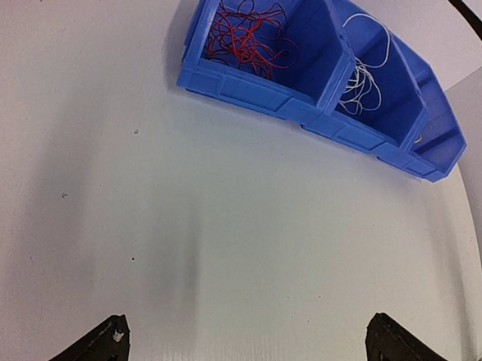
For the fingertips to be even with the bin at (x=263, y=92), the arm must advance 219 millimeters.
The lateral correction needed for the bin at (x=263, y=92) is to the right.
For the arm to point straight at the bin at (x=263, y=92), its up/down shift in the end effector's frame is 64 millimeters up.
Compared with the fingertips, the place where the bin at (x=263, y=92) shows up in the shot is higher.
